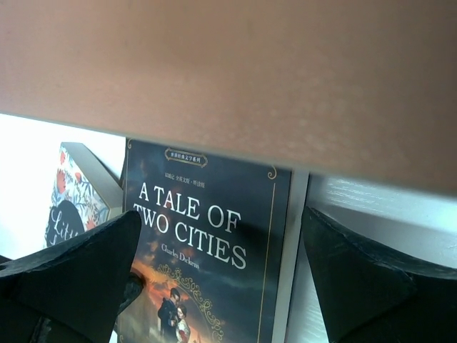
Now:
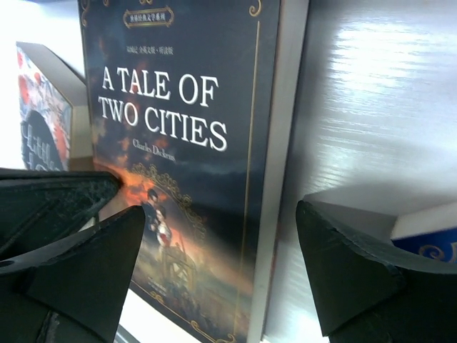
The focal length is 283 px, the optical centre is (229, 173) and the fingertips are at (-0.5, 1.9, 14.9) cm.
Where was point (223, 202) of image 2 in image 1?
[240, 311]
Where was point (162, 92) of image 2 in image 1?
[192, 213]
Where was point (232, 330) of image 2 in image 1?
out of view
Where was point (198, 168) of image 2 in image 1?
[219, 279]
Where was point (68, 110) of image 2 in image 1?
[105, 211]
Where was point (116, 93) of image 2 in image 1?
[151, 204]
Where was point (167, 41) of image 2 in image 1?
[200, 178]
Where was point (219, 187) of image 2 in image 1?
[237, 298]
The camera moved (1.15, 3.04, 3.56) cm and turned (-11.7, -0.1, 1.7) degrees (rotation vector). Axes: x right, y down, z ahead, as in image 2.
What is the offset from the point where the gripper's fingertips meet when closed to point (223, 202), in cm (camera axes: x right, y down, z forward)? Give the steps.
Match in image 1: (240, 311)
Lens distortion: small
Corrected for the turn = (240, 311) rotated by (11.7, 0.1, -1.7) degrees = (243, 245)
Shift in y = 245 - 202 = 43 px
Pixels from centre = 245 - 173 = 72 px
Depth = (focal length × move down - pixels from centre × move ahead) / shift = (283 × 3.04 - 72 × 3.56) / 43 = (860.32 - 256.32) / 43 = 604 / 43 = 14.0 cm
Right of the camera = (x - centre x) × depth / focal length = (223 - 229) × 14.0 / 283 = -0.3 cm
Down from the camera = (y - centre y) × depth / focal length = (202 - 173) × 14.0 / 283 = 1.4 cm
From the fingertips = (right, down, depth) - fingertips = (-0.3, 1.4, 14.0) - (-0.5, 1.9, 14.9) = (0.2, -0.5, -0.9) cm
Between the fingers? maybe
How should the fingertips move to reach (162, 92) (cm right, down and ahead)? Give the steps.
Match in image 1: (192, 213)
Lens distortion: small
Corrected for the turn = (192, 213) rotated by (11.7, 0.1, -1.7) degrees = (193, 156)
Shift in y = 156 - 92 = 64 px
Pixels from centre = 156 - 173 = -17 px
Depth = (focal length × move down - pixels from centre × move ahead) / shift = (283 × 3.04 - (-17) × 3.56) / 64 = (860.32 - (-60.52)) / 64 = 920.84 / 64 = 14.4 cm
Right of the camera = (x - centre x) × depth / focal length = (162 - 229) × 14.4 / 283 = -3.4 cm
Down from the camera = (y - centre y) × depth / focal length = (92 - 173) × 14.4 / 283 = -4.1 cm
From the fingertips = (right, down, depth) - fingertips = (-3.4, -4.1, 14.4) - (-0.5, 1.9, 14.9) = (-2.9, -6.0, -0.5) cm
Between the fingers? no
